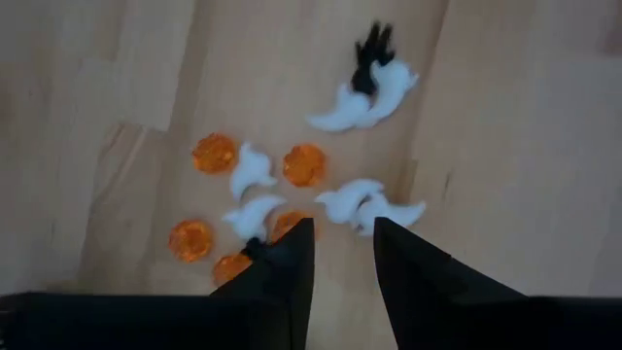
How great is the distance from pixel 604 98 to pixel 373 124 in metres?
0.106

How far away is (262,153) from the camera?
178 millimetres

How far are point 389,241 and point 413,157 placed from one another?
8.6 centimetres

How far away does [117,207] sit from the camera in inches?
7.78

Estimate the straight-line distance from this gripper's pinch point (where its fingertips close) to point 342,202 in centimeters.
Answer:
5.2

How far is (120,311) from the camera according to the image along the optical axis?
0.036 m

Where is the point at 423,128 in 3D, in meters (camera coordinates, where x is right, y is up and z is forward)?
(0.056, 0.024, 0.161)

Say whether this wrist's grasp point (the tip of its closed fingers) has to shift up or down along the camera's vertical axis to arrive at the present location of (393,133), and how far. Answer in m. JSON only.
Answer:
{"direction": "up", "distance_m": 0.040}

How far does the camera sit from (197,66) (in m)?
0.185

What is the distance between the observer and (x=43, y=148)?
0.208m

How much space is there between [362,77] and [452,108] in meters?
0.048

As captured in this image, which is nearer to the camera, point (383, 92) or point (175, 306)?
point (175, 306)

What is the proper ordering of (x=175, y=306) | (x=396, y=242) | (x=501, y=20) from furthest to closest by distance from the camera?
(x=501, y=20) > (x=396, y=242) > (x=175, y=306)

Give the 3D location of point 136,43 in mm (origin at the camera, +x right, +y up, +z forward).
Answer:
(-107, 81, 193)

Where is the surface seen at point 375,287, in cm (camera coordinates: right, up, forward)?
(3.3, -5.9, 16.8)

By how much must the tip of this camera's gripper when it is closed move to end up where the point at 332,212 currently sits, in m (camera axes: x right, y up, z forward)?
(0.000, 0.000, 0.053)

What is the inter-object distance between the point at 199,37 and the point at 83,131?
0.098 meters

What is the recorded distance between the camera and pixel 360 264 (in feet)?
0.554

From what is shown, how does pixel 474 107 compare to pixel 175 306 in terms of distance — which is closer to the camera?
pixel 175 306

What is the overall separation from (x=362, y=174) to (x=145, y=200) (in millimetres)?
132

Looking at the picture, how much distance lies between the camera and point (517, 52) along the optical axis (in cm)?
15.2

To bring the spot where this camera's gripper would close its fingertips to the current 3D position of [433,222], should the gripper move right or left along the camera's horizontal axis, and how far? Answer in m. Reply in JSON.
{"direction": "right", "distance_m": 0.051}

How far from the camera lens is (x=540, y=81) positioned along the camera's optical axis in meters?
0.150

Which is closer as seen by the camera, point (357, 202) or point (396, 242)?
point (396, 242)

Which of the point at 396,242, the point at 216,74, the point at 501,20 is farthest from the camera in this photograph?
the point at 216,74

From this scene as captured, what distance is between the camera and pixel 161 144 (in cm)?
19.0

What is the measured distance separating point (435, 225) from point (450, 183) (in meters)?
0.022
